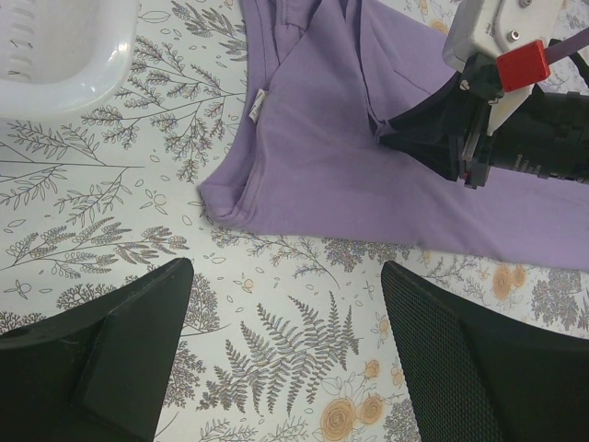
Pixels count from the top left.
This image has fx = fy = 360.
Assess if the spot at pixel (510, 27) is at a larger distance from the camera than the neck label at pixel (258, 104).
no
What's the z-distance of the spot at pixel (525, 237) from the camera (mm)? Roughly is fine.
491 mm
For my depth test, please say which of the spot at pixel (240, 220) and the spot at pixel (577, 261) is the farther object.
the spot at pixel (577, 261)
360 mm: is the spot at pixel (444, 101) farther than that from the camera?
no
